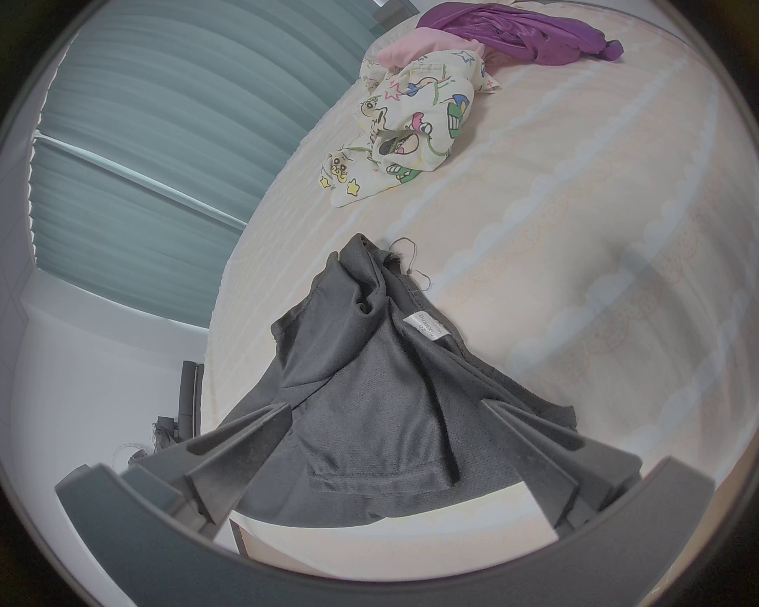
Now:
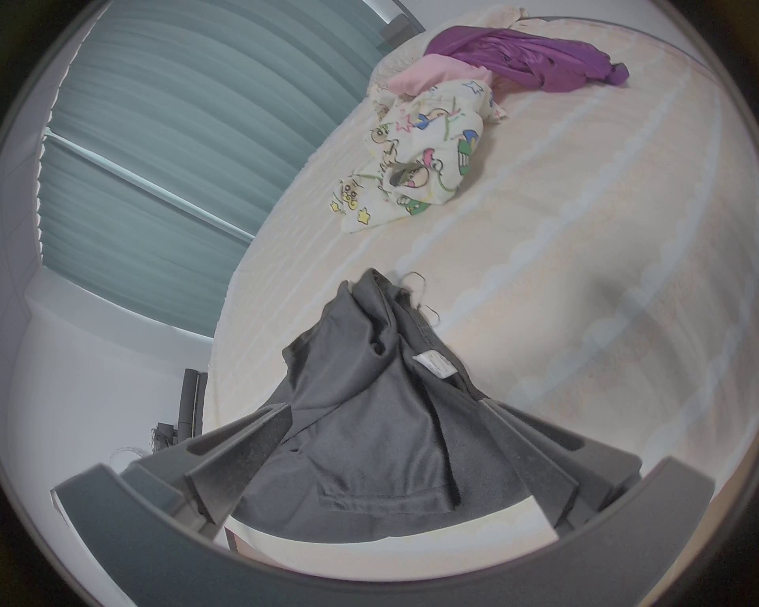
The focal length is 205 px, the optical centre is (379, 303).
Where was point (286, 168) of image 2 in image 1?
[278, 153]
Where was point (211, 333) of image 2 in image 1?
[207, 323]
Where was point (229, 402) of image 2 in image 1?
[224, 388]
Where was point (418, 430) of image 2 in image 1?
[411, 399]
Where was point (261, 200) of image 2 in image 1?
[254, 187]
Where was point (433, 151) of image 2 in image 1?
[422, 115]
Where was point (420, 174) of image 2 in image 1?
[410, 140]
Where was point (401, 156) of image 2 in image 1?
[390, 123]
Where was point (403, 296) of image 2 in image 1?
[392, 261]
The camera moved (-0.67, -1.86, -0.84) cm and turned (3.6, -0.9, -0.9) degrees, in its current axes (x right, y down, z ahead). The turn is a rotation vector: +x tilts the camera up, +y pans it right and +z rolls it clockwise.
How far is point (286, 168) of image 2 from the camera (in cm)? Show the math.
Same point in image 1: (278, 153)
Lens distortion: too large to triangulate
Estimated depth ≈ 120.5 cm
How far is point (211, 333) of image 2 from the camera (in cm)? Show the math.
Same point in image 1: (207, 323)
Lens distortion: too large to triangulate
Estimated depth ≈ 210.5 cm
